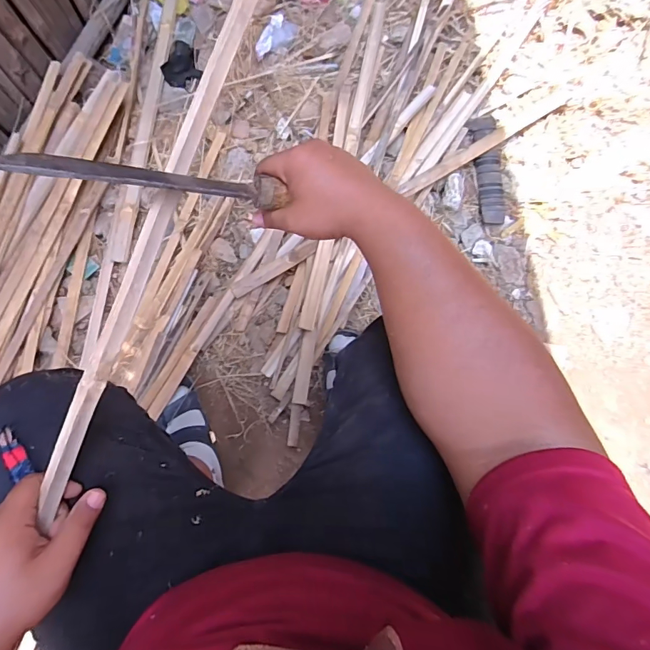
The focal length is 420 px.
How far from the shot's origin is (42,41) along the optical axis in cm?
83.7

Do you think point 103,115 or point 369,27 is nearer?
point 103,115

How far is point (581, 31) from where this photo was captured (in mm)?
972

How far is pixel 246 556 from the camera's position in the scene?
1.387 ft

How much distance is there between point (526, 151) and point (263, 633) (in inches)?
37.99

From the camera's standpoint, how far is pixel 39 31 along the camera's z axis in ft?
2.704

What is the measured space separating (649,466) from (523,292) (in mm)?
387

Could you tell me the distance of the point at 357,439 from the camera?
425 millimetres

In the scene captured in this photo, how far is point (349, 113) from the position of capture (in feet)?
2.888

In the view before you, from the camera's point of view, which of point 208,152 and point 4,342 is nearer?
point 4,342

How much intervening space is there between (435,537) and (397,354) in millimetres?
158

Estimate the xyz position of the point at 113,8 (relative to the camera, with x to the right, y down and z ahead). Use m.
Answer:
(-0.513, -0.762, 0.953)

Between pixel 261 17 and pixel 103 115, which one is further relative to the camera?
pixel 261 17

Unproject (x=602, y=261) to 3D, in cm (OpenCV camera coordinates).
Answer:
(54.0, -12.6, 88.5)

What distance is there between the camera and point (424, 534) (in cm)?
37.5

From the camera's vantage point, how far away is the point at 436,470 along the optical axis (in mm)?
378

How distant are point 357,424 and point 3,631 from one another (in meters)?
0.326

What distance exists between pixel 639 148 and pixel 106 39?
1203 millimetres

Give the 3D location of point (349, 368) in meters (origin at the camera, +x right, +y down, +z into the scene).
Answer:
(0.023, 0.046, 0.453)

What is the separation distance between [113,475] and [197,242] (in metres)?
0.536

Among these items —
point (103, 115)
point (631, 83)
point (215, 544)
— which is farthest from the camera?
point (631, 83)

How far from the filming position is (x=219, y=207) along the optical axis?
84.3cm

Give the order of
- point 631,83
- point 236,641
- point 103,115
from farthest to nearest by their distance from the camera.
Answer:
point 631,83, point 103,115, point 236,641
